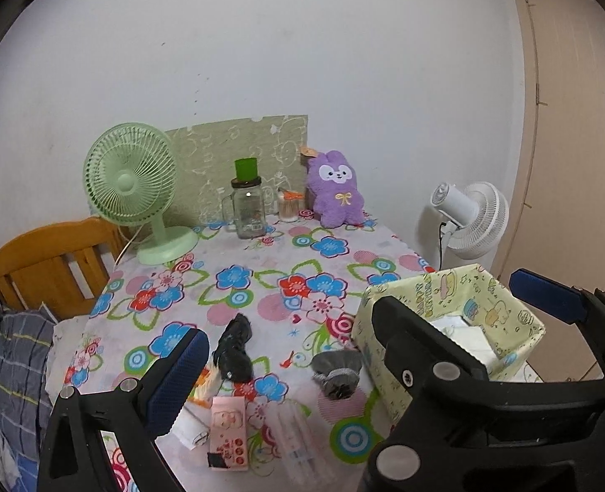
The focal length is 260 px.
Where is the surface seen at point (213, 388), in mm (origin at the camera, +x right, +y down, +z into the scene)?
(-109, 168, 257)

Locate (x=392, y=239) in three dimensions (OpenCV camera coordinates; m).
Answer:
(0.216, -0.017, 0.591)

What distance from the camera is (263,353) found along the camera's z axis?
322 millimetres

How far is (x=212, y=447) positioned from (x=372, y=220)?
0.641 metres

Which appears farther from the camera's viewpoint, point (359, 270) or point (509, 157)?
point (509, 157)

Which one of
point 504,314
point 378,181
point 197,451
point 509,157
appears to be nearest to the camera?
point 197,451

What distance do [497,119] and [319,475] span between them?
130.5 cm

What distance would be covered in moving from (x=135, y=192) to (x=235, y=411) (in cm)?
41.8

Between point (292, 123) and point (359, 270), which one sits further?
point (292, 123)

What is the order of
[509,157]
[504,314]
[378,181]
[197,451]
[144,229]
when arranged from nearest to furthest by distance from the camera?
[197,451], [504,314], [144,229], [378,181], [509,157]

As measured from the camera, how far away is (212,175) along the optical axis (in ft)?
2.163

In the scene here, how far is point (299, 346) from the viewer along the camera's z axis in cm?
33.2

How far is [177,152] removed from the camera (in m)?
0.601

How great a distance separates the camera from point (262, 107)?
1.996 feet

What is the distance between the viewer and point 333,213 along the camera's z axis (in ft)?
2.089

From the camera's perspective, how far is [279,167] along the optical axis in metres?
0.700

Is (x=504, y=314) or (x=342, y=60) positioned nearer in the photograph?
(x=504, y=314)

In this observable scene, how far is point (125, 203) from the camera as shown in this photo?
412 mm

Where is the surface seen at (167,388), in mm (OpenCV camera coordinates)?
(-50, 50, 72)

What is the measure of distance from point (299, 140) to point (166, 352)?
0.609 meters

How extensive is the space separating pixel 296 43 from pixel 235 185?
435mm

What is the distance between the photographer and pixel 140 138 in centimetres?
37.4

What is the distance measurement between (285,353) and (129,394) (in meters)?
0.281
